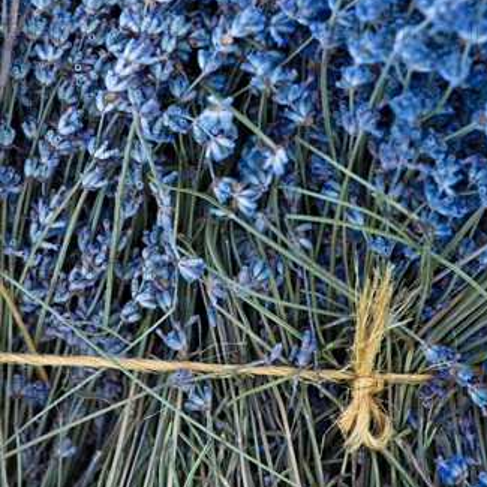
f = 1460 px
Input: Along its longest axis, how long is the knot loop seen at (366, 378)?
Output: 6.3 centimeters
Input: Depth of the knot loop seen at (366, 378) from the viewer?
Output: 51.7 centimeters
